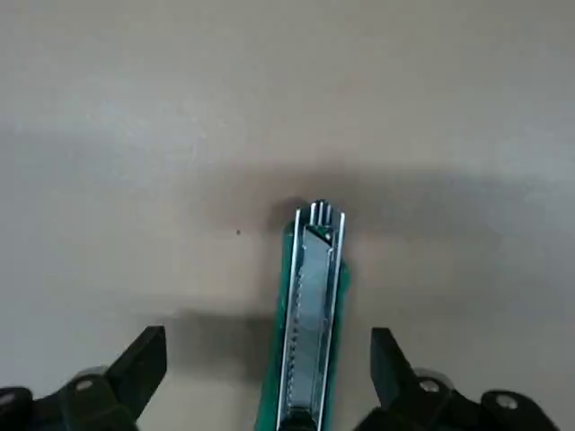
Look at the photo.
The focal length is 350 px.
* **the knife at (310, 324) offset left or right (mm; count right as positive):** +18
